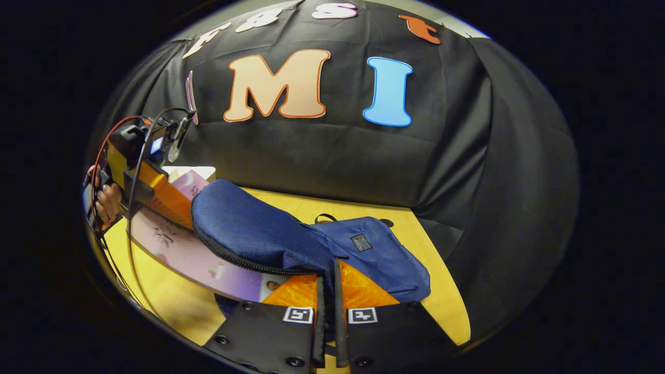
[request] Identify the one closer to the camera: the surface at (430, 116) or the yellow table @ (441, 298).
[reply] yellow table @ (441, 298)
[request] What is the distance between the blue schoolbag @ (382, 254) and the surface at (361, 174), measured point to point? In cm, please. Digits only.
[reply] 35.0
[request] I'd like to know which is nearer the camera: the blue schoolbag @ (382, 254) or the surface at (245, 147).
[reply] blue schoolbag @ (382, 254)
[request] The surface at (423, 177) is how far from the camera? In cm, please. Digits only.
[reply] 57.9
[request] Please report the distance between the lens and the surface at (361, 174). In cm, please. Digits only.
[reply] 58.6
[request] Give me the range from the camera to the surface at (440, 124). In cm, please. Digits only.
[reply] 48.9
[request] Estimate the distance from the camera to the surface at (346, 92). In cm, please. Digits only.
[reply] 45.2
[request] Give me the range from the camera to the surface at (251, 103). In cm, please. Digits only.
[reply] 45.9
